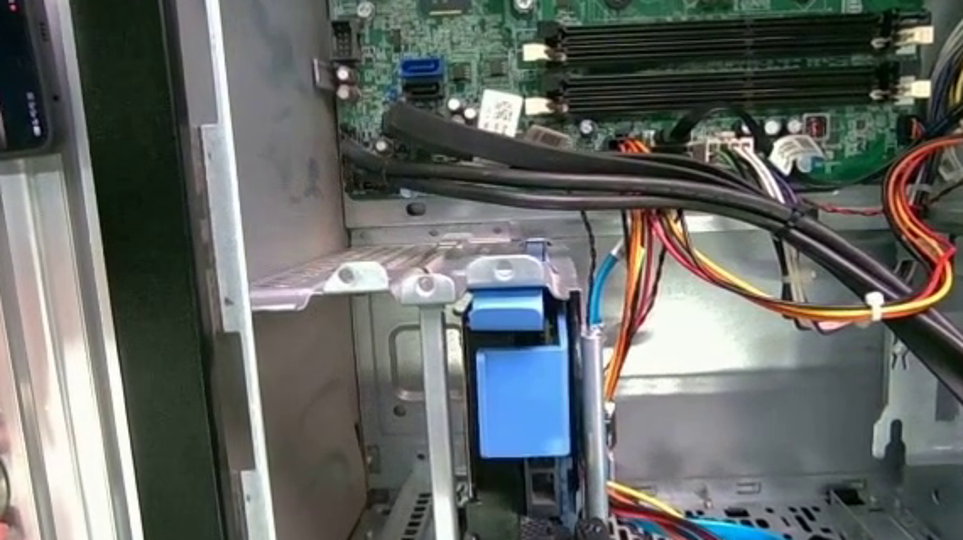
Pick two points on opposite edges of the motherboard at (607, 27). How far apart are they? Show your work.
Actual span: about 23.0 cm
Edges: (333, 27), (908, 27)
Span in the image = 908 - 333 = 575 px
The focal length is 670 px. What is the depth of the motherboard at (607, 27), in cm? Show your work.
Depth = focal length * actual span / span in the image = 670 * 23.0 / 575 = 26.8 cm
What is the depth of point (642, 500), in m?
0.216
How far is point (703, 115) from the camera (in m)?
0.249
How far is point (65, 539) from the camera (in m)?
0.341
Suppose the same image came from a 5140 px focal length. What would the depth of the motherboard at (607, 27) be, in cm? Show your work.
Depth = focal length * actual span / span in the image = 5140 * 23.0 / 575 = 205.6 cm
